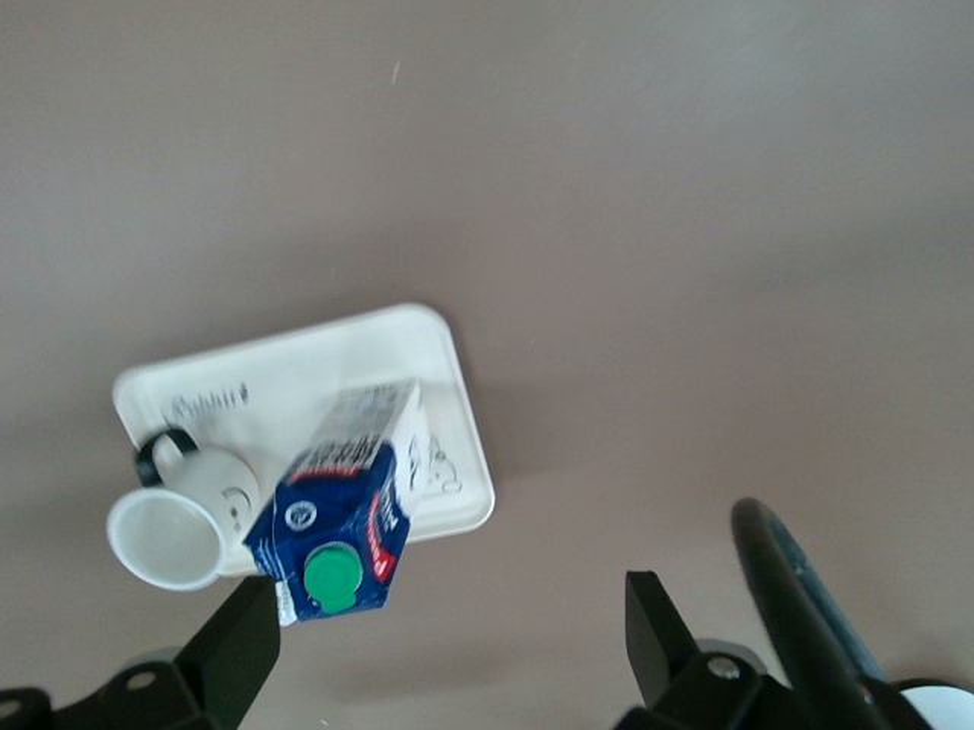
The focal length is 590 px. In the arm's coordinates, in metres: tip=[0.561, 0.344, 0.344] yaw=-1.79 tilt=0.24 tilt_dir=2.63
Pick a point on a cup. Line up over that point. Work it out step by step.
Cup: at (174, 531)
Going straight down, the gripper lands at: (500, 299)
Error right in the picture ~ -0.281 m
Error up in the picture ~ -0.189 m
Picture right, in the arm's axes = (cos(yaw), sin(yaw)) = (cos(-1.79), sin(-1.79)) = (-0.217, -0.976)
Picture up, in the arm's axes = (-sin(yaw), cos(yaw)) = (0.976, -0.217)
Move = error right * picture right + error up * picture up = -0.281 * (-0.217, -0.976) + (-0.189) * (0.976, -0.217) = (-0.123, 0.315) m
New position = tip + move = (0.561, 0.344) + (-0.123, 0.315) = (0.438, 0.659) m
Distance to move = sqrt((-0.123)**2 + 0.315**2) = 0.338 m
Already lined up (within 0.02 m)? 0.338 >= 0.02, so no
